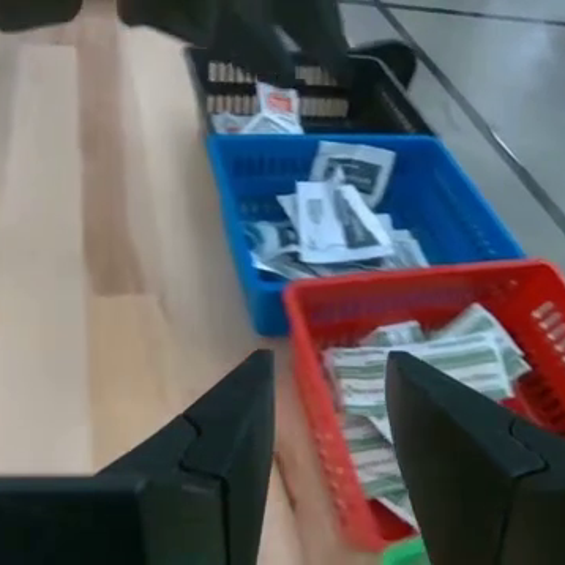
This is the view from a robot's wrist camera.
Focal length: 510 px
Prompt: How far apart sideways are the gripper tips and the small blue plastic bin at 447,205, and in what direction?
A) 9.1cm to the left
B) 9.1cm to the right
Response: B) 9.1cm to the right

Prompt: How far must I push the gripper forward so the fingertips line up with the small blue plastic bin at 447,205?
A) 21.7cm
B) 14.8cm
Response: A) 21.7cm

